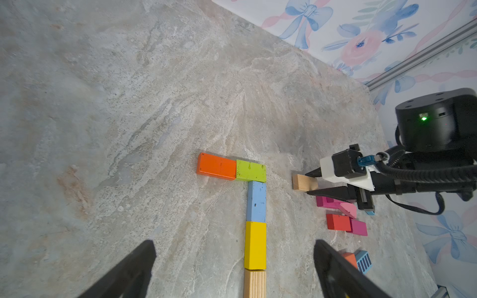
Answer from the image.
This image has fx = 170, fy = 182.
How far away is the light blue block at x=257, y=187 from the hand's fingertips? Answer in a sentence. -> The fingertips are 19.0cm from the light blue block at x=257, y=187.
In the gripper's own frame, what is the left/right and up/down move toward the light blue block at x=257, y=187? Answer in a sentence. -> In the gripper's frame, pointing the fingers straight at the light blue block at x=257, y=187 calls for a shift of 3.8cm to the right and 9.0cm down.
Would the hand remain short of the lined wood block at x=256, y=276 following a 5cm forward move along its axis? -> Yes
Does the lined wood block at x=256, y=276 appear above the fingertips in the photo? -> No.
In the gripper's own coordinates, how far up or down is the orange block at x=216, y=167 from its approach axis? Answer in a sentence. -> The gripper's vertical error to the orange block at x=216, y=167, expressed in its own frame, is 4.7cm down.
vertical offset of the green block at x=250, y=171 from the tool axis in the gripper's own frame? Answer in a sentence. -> The gripper's vertical error to the green block at x=250, y=171, expressed in its own frame, is 6.8cm down.
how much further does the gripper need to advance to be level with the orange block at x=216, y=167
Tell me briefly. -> Around 15.6cm to go.
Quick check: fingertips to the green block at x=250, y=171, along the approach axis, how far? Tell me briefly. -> Roughly 17.8cm ahead of the tips.
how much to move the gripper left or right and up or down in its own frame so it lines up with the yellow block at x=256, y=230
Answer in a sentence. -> To line the gripper up with the yellow block at x=256, y=230 in its own frame, it should move 3.3cm to the right and 13.0cm down.
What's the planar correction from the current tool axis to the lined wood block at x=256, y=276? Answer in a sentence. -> The alignment correction needed for the lined wood block at x=256, y=276 in the end effector's frame is 3.0cm to the right and 16.7cm down.
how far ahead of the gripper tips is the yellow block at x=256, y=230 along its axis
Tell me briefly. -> Still 11.6cm.
